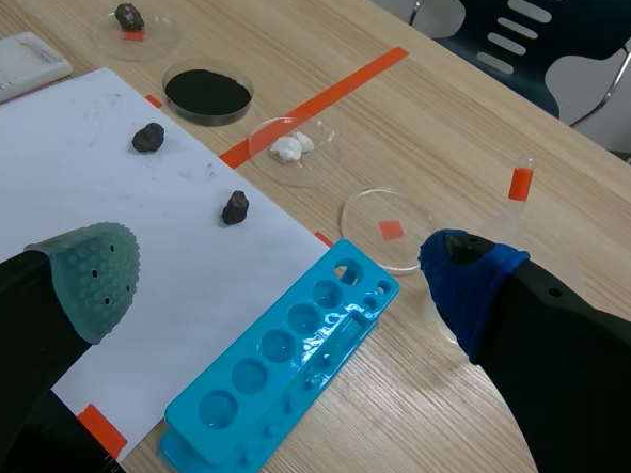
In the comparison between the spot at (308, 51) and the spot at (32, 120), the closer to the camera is the spot at (32, 120).
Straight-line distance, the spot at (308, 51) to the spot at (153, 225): 12.0 inches.
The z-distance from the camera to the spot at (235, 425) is 7.9 inches.
